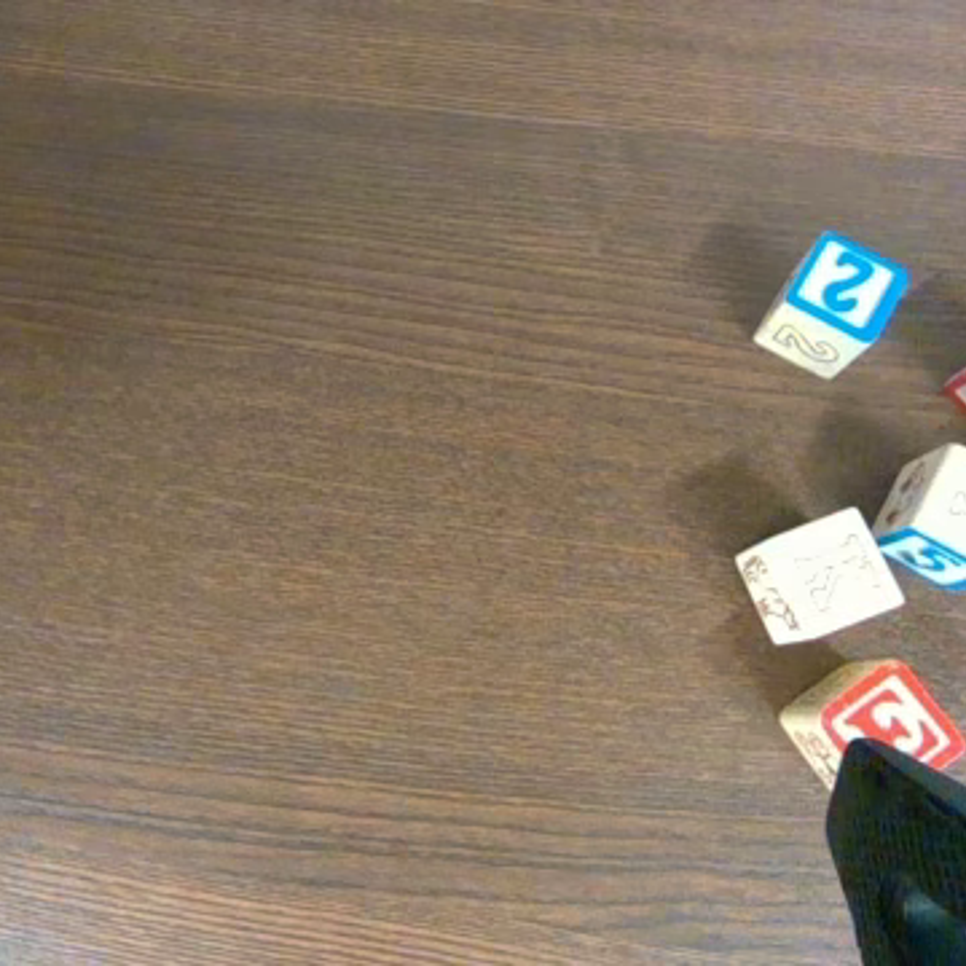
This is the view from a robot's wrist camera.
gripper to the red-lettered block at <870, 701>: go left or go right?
Right.

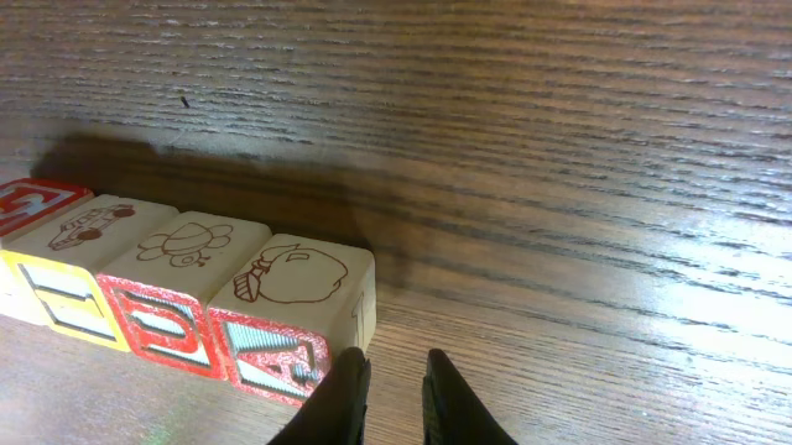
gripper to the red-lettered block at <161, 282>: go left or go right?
Left.

